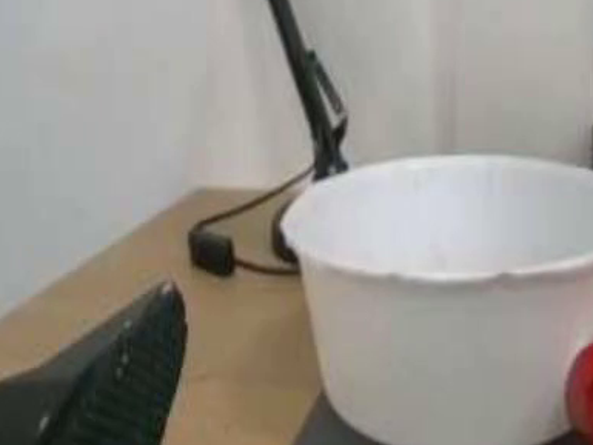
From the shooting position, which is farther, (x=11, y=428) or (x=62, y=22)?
(x=62, y=22)

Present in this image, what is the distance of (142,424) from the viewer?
107 mm

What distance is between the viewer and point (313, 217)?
51.9 centimetres

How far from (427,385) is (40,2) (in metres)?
0.769

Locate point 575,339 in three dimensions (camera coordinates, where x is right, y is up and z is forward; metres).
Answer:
(0.151, -0.048, 0.387)

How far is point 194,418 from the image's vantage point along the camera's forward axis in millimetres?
501

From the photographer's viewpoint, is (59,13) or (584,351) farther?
(59,13)

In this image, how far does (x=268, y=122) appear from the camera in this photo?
933 mm

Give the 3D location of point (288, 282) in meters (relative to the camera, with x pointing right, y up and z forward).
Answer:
(-0.004, -0.040, 0.682)

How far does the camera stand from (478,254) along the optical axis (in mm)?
563

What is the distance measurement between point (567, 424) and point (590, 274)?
2.91 inches

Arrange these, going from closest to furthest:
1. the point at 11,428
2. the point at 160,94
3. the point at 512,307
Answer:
the point at 11,428 → the point at 512,307 → the point at 160,94

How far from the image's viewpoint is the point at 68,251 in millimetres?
1071

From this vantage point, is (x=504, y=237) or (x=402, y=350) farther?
(x=504, y=237)

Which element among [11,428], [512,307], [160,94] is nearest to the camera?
[11,428]

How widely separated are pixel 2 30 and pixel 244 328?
0.592 m

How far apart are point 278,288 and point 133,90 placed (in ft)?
1.325

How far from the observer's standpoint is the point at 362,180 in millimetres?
562

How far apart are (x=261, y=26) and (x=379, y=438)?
1.825 ft

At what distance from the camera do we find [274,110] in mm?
927

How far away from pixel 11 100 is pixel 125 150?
16.5 centimetres

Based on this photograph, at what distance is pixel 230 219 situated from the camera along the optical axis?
0.865 meters

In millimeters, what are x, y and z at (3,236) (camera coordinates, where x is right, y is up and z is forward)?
(-391, -14, 1102)
